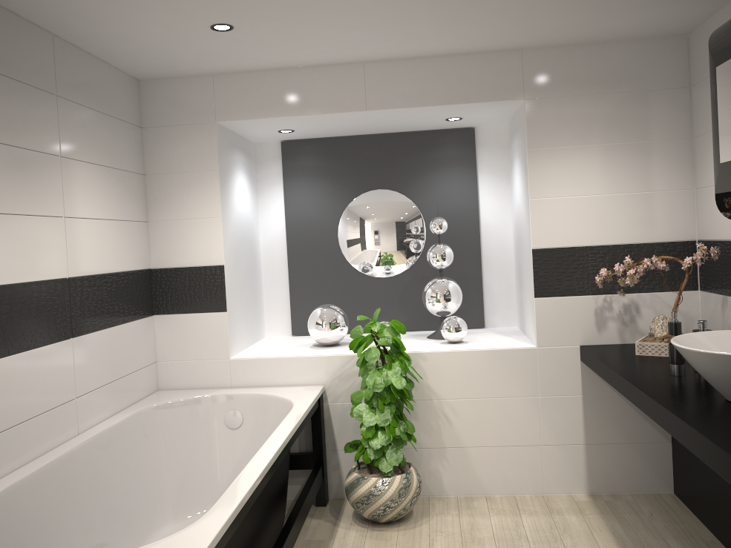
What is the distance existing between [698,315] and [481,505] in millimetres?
1596

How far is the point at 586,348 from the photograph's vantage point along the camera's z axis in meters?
3.62

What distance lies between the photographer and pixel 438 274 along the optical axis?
4581mm

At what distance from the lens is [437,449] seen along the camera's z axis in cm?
382

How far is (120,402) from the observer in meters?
3.50

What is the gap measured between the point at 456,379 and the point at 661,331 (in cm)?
112

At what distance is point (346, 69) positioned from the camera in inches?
148

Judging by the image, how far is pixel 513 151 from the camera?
4255 millimetres

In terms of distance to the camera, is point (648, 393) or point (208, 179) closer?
point (648, 393)

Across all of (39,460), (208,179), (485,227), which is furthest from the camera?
(485,227)

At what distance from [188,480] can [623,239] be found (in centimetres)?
276

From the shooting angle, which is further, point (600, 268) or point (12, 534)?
point (600, 268)

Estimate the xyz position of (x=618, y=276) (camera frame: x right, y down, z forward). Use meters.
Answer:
(1.41, 0.02, 3.67)

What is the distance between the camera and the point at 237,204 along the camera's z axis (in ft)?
13.8

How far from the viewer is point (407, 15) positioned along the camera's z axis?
118 inches

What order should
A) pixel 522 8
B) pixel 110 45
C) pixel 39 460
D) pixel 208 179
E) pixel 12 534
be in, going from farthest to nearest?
pixel 208 179 → pixel 110 45 → pixel 522 8 → pixel 39 460 → pixel 12 534

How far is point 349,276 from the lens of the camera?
15.2 feet

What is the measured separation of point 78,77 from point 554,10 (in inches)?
90.9

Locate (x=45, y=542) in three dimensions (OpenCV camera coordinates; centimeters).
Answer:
(-124, 104, 260)

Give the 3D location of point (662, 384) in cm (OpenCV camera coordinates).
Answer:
(122, 45, 270)

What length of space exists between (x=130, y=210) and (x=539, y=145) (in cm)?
232

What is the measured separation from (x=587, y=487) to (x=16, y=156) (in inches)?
132

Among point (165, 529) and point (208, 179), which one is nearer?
point (165, 529)
